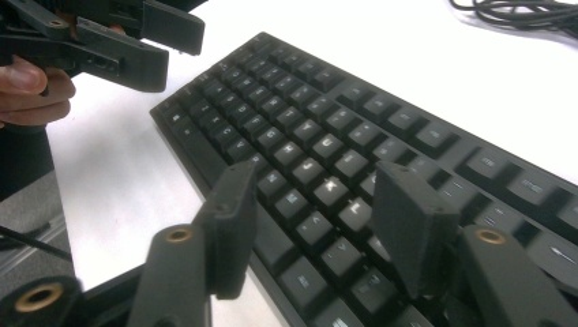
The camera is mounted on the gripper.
As far as I can tell, the point at (310, 47) is 28 centimeters from the camera.
Measured in 3D, the distance from the point at (346, 130) to the point at (310, 47) is 13 centimeters.
From where the picture was taken, the point at (316, 123) is about 19 centimeters away.
Of the point at (415, 279) and the point at (563, 151), the one in front from the camera's view is the point at (415, 279).
The point at (346, 130) has a depth from the camera of 18 centimeters.
